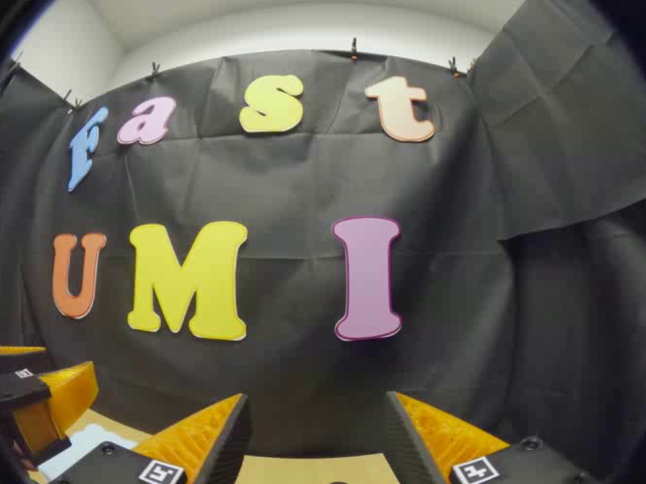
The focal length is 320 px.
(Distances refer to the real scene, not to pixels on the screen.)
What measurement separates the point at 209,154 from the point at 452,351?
0.913 metres

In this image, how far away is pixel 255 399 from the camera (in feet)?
2.326

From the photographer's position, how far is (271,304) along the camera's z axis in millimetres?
759

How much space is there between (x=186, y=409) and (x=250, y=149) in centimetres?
83.9

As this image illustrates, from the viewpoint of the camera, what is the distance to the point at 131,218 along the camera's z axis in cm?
81.4

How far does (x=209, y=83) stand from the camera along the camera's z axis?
89.7cm

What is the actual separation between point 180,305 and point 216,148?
1.661ft

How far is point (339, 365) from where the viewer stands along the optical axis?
0.734 m

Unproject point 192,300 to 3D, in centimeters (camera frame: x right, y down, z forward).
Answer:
(-33.5, 16.2, 75.7)

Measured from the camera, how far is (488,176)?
89.0 centimetres

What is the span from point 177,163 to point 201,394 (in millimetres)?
736

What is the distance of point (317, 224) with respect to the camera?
80.7 centimetres

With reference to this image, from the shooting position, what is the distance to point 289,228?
80.2 cm

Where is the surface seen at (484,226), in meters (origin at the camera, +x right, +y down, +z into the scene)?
(0.463, -0.064, 0.837)
